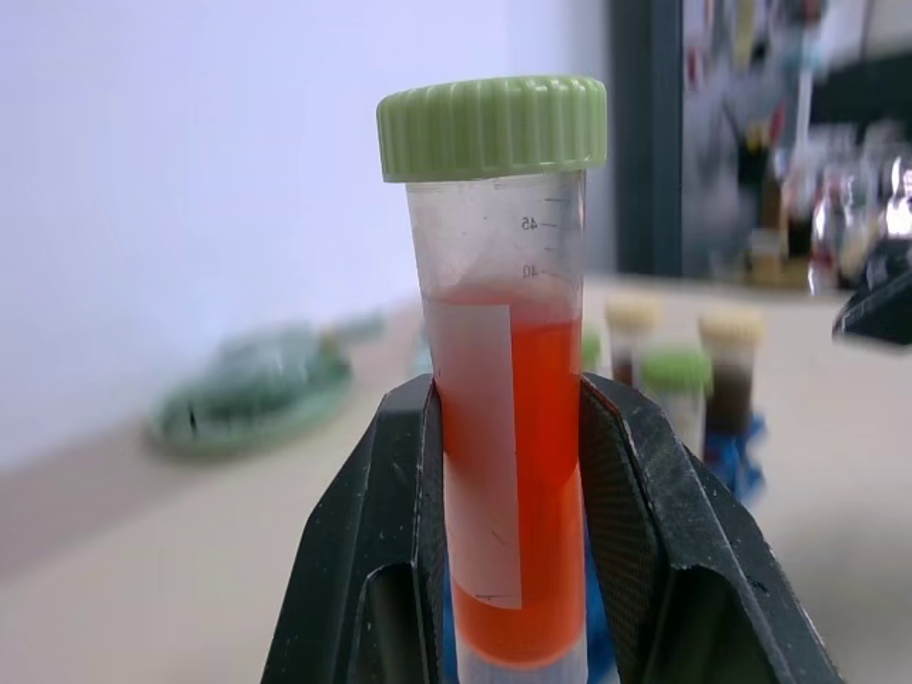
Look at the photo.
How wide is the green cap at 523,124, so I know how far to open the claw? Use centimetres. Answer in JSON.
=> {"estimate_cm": 1.2}
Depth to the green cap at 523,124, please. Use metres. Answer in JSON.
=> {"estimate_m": 0.069}
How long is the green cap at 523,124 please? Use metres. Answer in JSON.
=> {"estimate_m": 0.031}
